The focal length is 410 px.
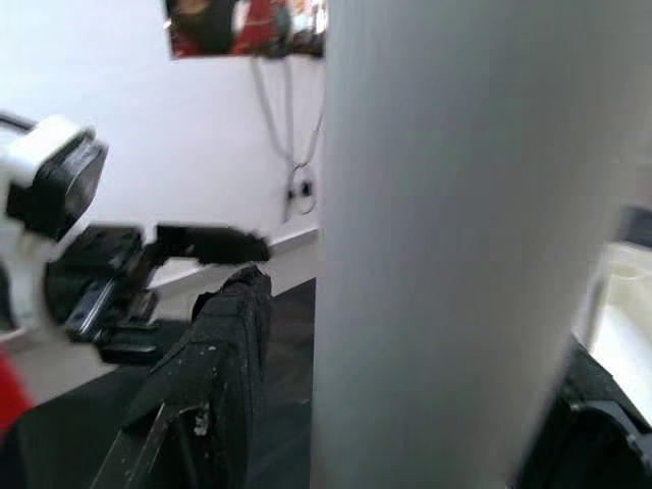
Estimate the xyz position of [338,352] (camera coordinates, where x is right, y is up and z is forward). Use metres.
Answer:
(0.002, -0.017, 0.064)

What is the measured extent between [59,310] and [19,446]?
4.80 inches

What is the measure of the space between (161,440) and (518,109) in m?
0.062

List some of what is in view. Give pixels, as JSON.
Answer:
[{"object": "leg", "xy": [448, 245]}]

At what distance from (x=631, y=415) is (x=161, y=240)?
24.3 centimetres

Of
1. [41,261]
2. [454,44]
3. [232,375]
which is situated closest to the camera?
[454,44]

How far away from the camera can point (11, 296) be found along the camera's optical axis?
7.77 inches

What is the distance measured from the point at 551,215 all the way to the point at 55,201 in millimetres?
192

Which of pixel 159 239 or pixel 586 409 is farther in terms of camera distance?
pixel 159 239

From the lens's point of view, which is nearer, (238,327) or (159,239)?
(238,327)

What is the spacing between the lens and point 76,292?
202mm

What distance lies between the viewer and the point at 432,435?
6.1cm

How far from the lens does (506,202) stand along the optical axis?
50 mm

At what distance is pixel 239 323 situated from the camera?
0.077 m

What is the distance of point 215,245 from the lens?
0.251 metres

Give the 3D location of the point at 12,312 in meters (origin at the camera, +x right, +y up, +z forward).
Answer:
(-0.153, -0.035, 0.200)

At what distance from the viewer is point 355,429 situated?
66 mm

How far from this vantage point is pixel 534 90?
1.77 inches
